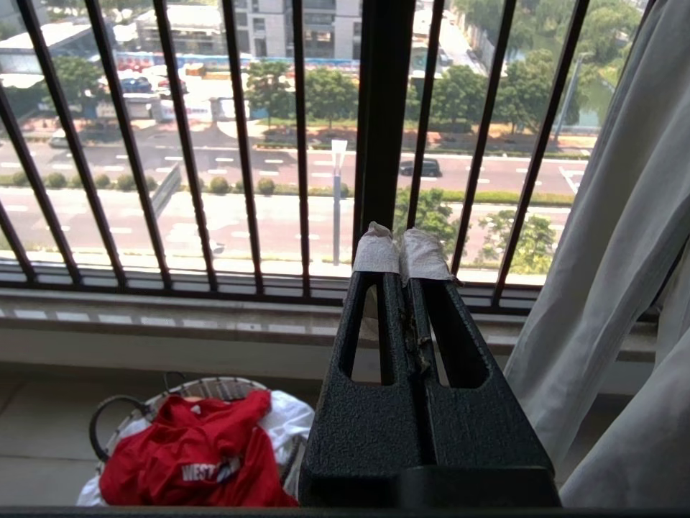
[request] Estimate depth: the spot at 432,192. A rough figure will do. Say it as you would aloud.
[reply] One thousand seventy millimetres.
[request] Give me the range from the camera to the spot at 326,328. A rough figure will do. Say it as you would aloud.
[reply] One thousand two hundred six millimetres.
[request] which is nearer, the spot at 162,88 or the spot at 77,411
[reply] The spot at 162,88.
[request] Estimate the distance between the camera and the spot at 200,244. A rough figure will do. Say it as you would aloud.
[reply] One thousand one hundred fifty-seven millimetres.
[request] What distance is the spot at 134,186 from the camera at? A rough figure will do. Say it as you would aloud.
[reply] One thousand one hundred four millimetres.
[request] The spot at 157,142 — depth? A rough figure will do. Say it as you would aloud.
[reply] One thousand twenty-seven millimetres.
